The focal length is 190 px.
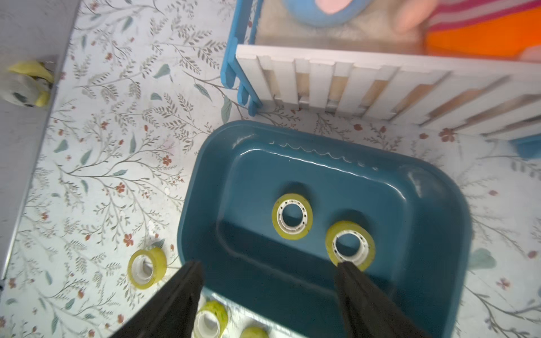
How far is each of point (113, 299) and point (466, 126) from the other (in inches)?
19.55

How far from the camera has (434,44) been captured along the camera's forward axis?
156 millimetres

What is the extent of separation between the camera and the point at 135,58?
0.319m

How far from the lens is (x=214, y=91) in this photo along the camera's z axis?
0.280 meters

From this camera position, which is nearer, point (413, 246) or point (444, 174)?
point (444, 174)

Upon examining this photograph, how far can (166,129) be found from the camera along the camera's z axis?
293mm

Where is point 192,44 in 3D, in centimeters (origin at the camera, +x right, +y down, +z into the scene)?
(-11.8, -17.8, 29.7)

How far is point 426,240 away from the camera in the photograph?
0.182m

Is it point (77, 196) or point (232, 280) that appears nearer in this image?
point (232, 280)

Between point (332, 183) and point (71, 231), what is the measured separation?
42.3 centimetres

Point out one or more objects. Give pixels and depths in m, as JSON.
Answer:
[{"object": "storage box", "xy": [409, 233], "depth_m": 0.204}]

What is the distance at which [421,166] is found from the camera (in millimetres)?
155

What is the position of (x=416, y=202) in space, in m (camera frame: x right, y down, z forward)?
(0.157, 0.037, 0.199)

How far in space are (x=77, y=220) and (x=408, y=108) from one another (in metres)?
0.490

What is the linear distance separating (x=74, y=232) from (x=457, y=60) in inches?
20.17

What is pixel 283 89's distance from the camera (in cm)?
19.9

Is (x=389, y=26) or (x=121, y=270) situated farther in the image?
(x=121, y=270)

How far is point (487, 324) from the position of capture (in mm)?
189
